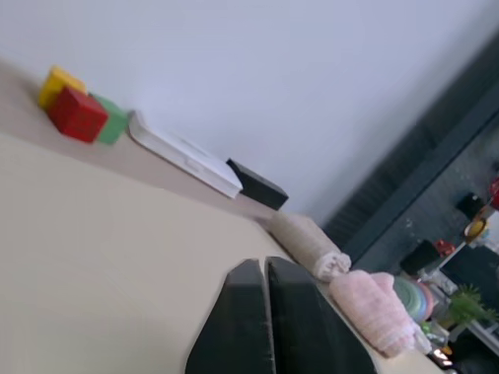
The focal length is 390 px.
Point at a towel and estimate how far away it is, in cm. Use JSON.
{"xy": [298, 233], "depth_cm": 61.2}
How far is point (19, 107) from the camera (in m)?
0.390
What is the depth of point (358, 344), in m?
0.069
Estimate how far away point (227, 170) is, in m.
0.664
